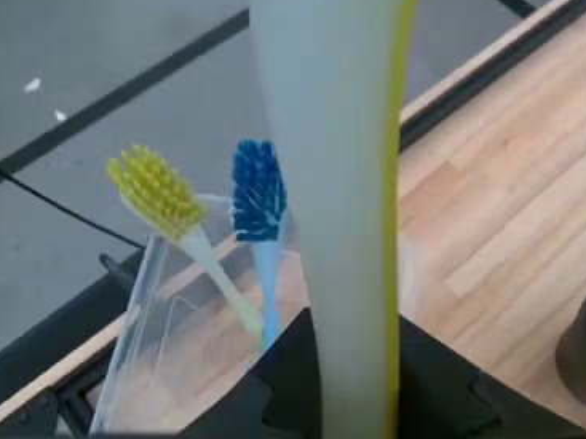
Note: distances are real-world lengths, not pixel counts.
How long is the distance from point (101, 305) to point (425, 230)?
21.46 inches

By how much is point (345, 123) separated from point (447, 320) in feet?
1.508

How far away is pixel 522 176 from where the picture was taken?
548 mm

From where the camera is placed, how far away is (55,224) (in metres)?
1.490

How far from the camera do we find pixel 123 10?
1.859 m

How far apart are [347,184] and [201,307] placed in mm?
454

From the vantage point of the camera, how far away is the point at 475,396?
0.214ft

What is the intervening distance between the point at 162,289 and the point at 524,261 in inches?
14.03

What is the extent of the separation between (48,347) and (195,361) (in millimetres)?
438

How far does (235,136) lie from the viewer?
5.282ft

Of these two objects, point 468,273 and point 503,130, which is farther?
point 503,130

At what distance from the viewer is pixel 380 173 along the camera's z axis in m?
0.060

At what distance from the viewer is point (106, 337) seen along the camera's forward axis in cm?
48.5

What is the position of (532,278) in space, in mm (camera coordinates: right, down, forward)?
(234, 58, 497)

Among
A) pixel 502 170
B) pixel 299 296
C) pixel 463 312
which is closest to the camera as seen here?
pixel 299 296

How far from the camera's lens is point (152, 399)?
1.510ft

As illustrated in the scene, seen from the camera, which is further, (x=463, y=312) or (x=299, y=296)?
(x=463, y=312)

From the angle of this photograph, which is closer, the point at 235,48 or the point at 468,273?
the point at 468,273

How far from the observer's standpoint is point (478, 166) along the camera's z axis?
555 mm

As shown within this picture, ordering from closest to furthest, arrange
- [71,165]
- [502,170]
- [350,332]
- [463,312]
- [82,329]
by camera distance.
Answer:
[350,332] → [463,312] → [502,170] → [82,329] → [71,165]

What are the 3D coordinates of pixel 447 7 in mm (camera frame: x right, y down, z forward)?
(541, -739, 1823)

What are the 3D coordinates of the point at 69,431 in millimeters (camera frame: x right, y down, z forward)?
(-195, 186, 444)
